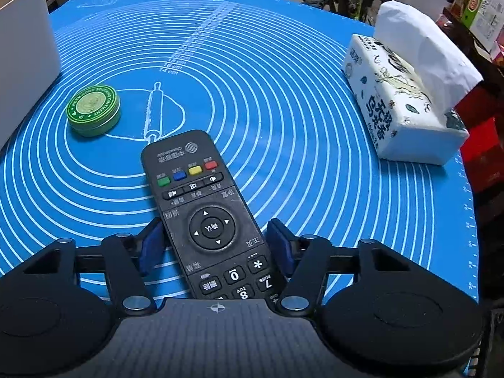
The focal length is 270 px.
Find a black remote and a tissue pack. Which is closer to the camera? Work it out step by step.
Black remote: pixel (222, 250), depth ≈ 13.8 cm
Tissue pack: pixel (405, 127), depth ≈ 16.4 cm
Comparison: 13.8 < 16.4
Closer: black remote
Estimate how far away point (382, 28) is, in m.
0.206
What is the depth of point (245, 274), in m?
0.131
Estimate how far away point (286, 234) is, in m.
0.113
